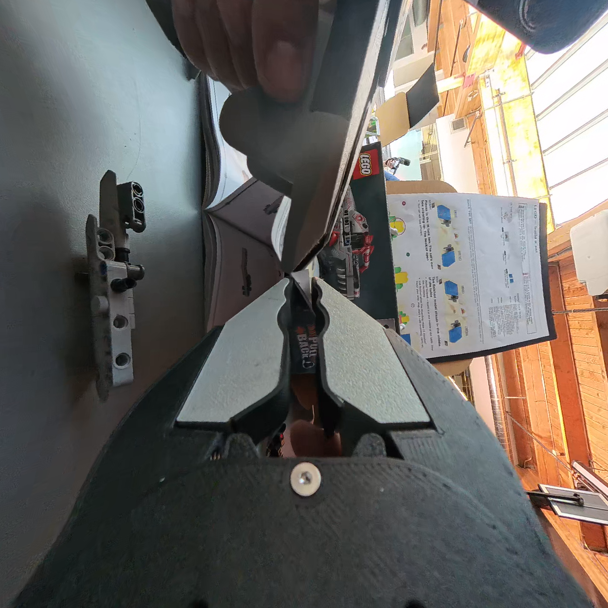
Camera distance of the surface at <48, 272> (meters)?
0.114m.
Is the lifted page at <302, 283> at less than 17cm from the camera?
Yes.
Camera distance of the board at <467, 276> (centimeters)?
45.4cm.
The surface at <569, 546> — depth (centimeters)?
367.7cm.
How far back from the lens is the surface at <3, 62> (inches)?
4.2in.
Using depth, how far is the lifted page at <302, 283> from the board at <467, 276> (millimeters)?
433mm.
